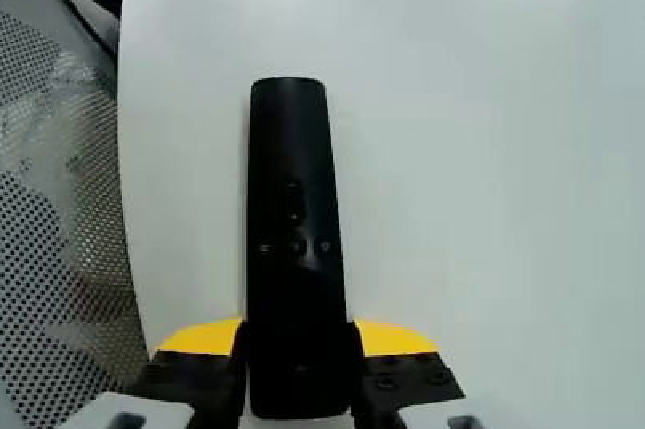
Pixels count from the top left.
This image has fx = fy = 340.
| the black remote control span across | 3.4 cm |
